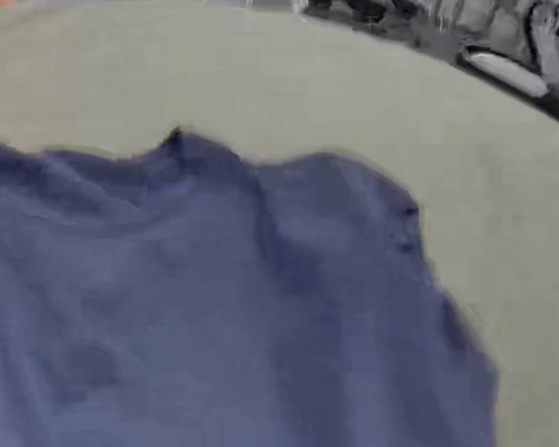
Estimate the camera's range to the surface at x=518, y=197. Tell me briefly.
Estimated at 385 mm.
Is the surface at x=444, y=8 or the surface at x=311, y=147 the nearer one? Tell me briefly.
Going with the surface at x=311, y=147.
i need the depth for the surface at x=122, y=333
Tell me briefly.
155 mm or so.
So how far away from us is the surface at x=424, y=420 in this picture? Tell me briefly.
157 mm, roughly.
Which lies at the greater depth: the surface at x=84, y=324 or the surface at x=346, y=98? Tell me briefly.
The surface at x=346, y=98, by depth.
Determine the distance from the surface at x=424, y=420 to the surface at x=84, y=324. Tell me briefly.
155 mm
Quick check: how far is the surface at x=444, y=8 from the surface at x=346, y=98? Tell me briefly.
Estimated: 4266 mm.
